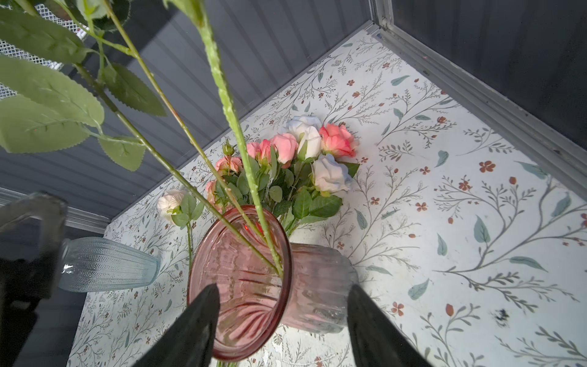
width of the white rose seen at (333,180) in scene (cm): 5.6
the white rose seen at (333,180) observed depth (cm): 32.6
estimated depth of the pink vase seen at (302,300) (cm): 19.0
